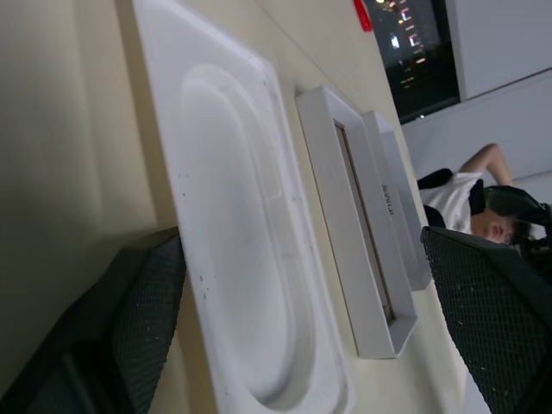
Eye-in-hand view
Pixel 264,38: less than 0.4 m from camera? True or false?
true

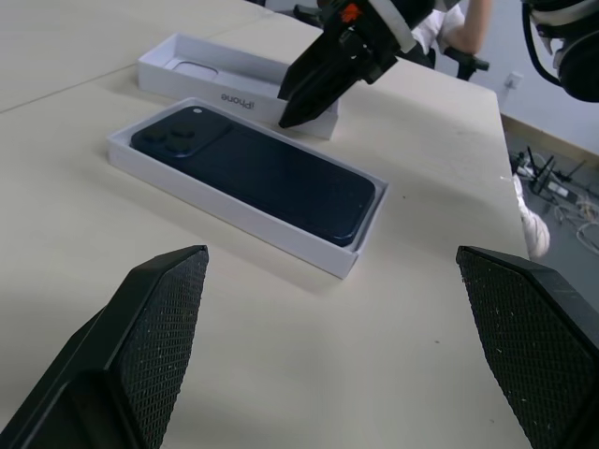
Pixel 182,311: less than 0.05 m from camera? True or false?
false

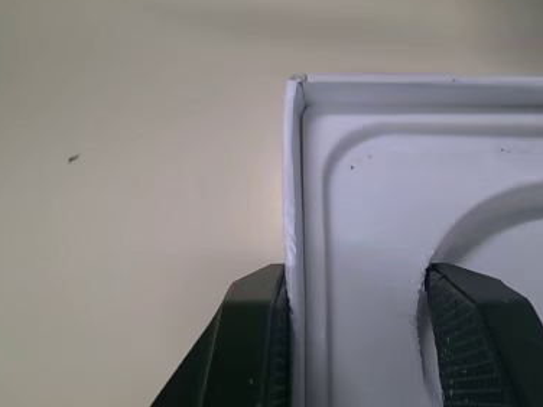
Pixel 299,20: less than 0.066 m from camera? True or false?
false

